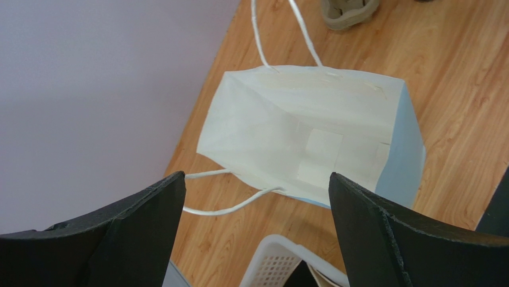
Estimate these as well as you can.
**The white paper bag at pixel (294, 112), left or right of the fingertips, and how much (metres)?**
right: 0.059 m

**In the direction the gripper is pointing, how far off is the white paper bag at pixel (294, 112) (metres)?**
0.238 m

